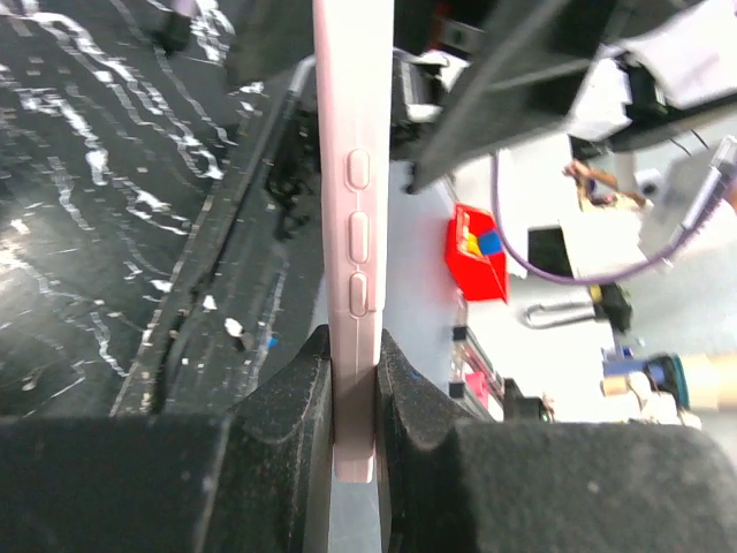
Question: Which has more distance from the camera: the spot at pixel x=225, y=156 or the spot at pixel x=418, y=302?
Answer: spot at pixel x=418, y=302

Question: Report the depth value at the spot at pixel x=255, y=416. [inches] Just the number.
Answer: 3.0

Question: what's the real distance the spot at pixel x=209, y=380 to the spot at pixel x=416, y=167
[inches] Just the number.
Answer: 9.8

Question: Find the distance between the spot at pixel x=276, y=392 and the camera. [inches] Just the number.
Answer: 3.5

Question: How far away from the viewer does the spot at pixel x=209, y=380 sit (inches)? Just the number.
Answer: 12.6

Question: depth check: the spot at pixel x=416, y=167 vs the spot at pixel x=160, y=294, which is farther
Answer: spot at pixel x=160, y=294

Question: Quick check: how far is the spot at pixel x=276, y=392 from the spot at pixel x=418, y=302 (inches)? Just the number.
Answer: 23.7

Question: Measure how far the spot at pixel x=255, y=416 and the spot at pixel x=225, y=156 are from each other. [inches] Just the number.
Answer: 12.9

